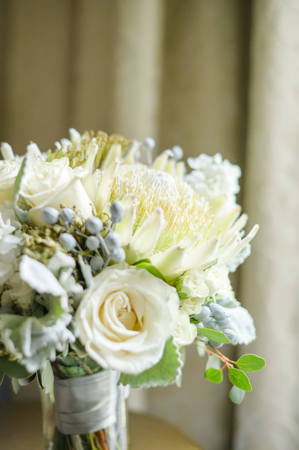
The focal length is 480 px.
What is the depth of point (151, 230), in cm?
30.7
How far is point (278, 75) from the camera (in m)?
0.497
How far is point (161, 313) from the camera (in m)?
0.293
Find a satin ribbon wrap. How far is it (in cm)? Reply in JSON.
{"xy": [86, 402], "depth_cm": 37.5}
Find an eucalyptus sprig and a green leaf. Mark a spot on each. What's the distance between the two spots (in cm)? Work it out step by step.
Eucalyptus sprig: pixel (229, 364), depth ≈ 35.3 cm
Green leaf: pixel (16, 191), depth ≈ 30.8 cm
Offset in the image plane ≈ 19.0 cm
Depth offset = 35.3 - 30.8 = 4.5 cm
Total distance = √(offset in the image plane² + depth offset²) = √(19.0² + 4.5²) = 19.5 cm
